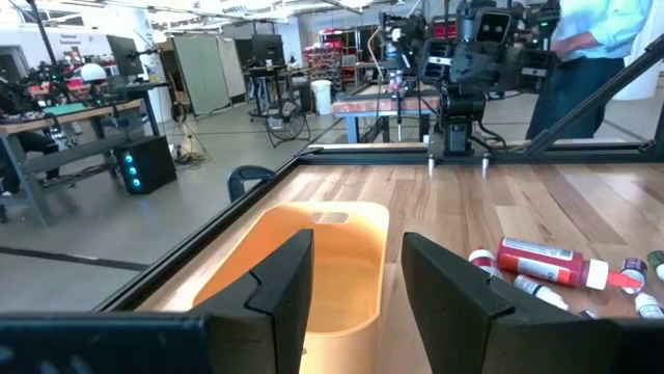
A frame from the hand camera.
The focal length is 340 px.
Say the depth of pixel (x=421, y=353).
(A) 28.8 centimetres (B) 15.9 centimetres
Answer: (A)
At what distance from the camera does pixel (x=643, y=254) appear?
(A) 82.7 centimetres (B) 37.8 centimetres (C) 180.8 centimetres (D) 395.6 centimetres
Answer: (B)
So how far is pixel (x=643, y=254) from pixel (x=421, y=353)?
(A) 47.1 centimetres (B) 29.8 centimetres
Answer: (B)
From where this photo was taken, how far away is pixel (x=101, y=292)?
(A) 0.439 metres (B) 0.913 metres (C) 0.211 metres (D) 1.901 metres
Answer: (D)
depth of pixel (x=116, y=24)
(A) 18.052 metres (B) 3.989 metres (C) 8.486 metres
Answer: (B)
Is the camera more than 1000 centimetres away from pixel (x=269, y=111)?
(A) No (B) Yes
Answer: (A)
